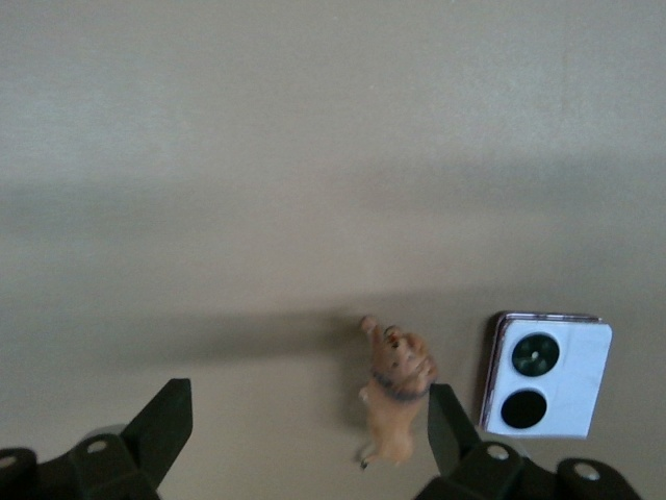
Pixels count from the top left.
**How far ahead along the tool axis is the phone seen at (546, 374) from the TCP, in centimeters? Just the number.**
9

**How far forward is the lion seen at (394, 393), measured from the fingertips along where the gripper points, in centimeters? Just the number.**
4

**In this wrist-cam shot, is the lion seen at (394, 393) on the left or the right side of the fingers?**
right

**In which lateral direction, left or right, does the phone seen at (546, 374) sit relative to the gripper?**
right

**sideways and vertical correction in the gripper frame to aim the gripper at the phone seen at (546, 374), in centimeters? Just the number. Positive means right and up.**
(15, -2)

